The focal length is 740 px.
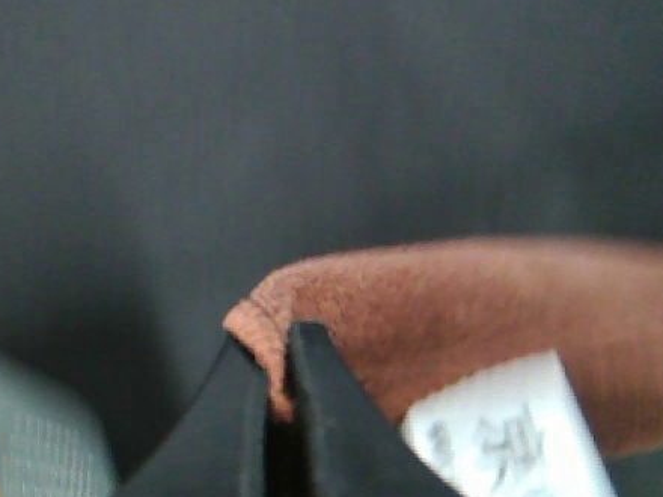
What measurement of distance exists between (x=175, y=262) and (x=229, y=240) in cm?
3.5

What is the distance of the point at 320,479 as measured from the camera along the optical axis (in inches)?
3.06

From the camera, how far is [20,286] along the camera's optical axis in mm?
439

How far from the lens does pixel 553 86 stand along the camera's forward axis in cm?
45.2

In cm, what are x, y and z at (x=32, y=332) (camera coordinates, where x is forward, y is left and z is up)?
(42.8, 17.4, -4.9)

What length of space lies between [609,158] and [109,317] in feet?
0.979

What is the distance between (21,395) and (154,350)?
4.38 inches

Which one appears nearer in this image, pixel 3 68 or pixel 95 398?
pixel 95 398

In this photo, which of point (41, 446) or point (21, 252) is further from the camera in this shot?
point (21, 252)

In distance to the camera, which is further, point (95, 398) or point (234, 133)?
point (234, 133)

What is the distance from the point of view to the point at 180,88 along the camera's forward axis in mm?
479

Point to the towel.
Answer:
(470, 306)

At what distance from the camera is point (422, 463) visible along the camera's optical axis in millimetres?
82

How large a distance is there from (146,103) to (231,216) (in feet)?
0.339

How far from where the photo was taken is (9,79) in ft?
1.621

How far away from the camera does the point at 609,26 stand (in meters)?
0.464

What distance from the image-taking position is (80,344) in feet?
1.389

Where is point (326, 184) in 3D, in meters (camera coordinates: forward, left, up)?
(0.444, 0.003, 0.038)
